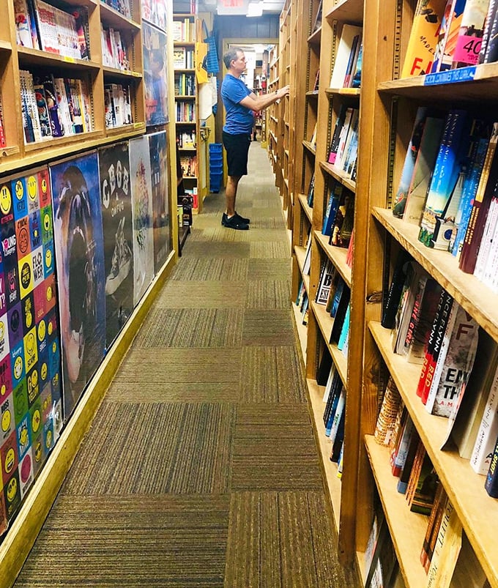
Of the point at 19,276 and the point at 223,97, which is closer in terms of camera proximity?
the point at 19,276

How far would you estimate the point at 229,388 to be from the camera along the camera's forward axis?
9.04 ft

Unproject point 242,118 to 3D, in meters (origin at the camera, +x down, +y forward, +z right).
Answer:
(-1.71, 5.82, -0.07)

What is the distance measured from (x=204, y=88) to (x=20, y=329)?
17.4 feet

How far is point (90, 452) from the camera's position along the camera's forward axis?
225cm

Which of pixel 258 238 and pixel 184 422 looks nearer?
pixel 184 422

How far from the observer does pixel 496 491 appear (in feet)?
2.82

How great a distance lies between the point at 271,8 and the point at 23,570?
9.93 meters

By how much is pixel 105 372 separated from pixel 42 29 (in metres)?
1.42

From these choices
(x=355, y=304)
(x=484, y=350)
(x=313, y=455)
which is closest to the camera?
(x=484, y=350)

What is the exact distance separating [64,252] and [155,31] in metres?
2.28

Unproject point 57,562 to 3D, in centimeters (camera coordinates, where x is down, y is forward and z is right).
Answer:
(76, 170, -55)

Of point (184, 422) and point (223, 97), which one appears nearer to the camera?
point (184, 422)

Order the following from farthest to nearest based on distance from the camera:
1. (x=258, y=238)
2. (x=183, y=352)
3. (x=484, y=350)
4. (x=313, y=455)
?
(x=258, y=238) > (x=183, y=352) > (x=313, y=455) > (x=484, y=350)

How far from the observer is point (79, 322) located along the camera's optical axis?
2.32 meters

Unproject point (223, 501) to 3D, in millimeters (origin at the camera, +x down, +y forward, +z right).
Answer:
(689, 1976, -84)

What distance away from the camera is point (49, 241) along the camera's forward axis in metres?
1.94

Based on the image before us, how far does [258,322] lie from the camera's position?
3.58 metres

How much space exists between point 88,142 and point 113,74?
736mm

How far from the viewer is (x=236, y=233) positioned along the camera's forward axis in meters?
5.97

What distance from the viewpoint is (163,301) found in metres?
3.92

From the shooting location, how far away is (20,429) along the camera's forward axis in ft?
5.68

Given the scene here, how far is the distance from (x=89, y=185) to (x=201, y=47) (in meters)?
4.48
